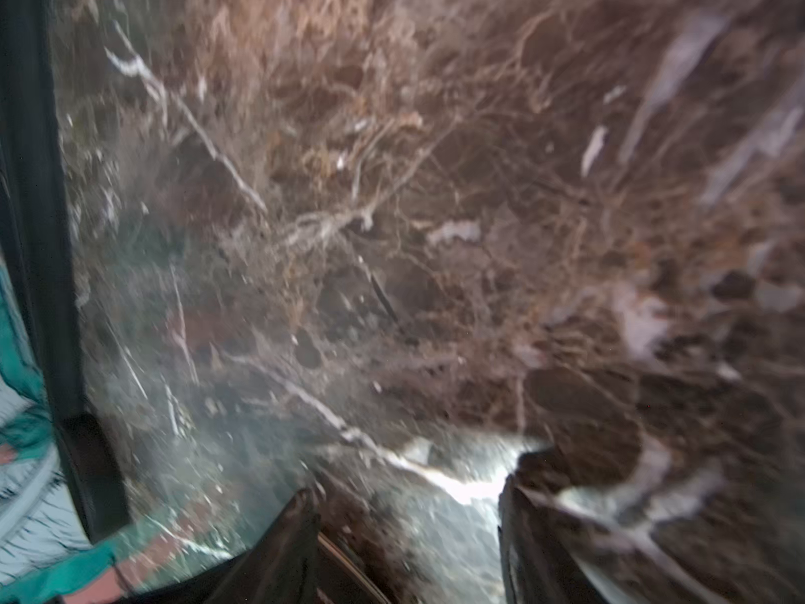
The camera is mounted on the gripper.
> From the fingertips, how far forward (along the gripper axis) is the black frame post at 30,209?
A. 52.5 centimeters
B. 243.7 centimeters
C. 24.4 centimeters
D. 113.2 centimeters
C
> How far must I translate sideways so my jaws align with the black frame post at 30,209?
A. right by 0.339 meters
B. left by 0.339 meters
B
